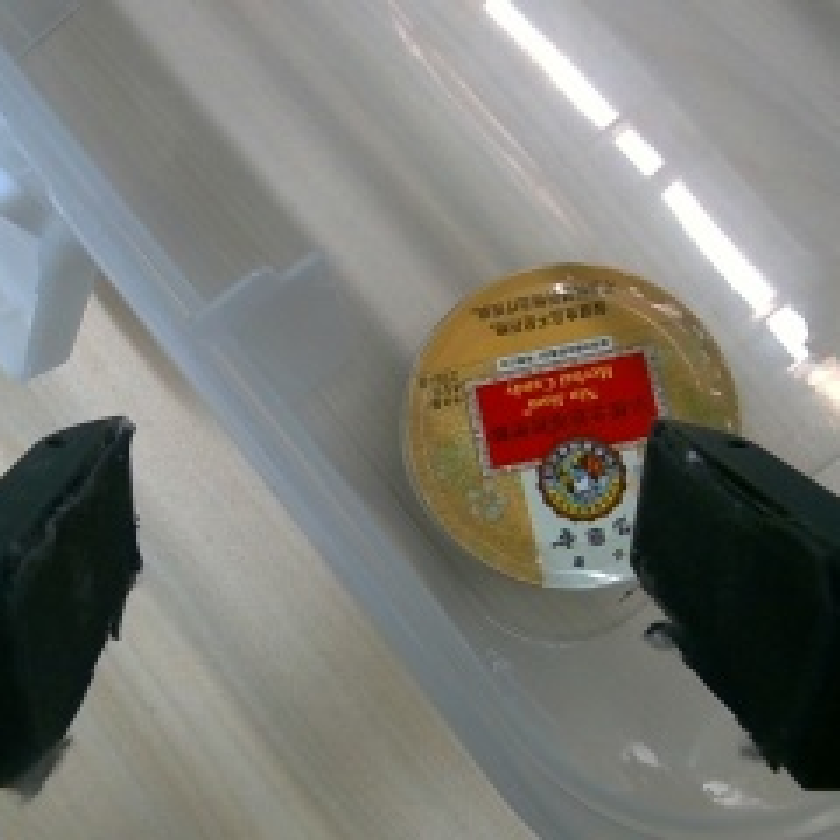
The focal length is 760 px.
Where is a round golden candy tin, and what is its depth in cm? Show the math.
Position in the image: (572, 355)
Edges: (466, 550), (653, 283)
Apparent size = √((653 - 466)² + (550 - 283)²) = 326 px
Real size ≈ 6.8 cm
Depth = focal length × real size / apparent size = 760 × 6.8 / 326 = 15.9 cm
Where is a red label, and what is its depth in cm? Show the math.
Position in the image: (586, 400)
Edges: (481, 429), (652, 392)
Apparent size = √((652 - 481)² + (429 - 392)²) = 175 px
Real size ≈ 3.6 cm
Depth = focal length × real size / apparent size = 760 × 3.6 / 175 = 15.6 cm
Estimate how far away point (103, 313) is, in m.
0.20
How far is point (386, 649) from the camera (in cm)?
18.7
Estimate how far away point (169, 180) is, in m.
0.20
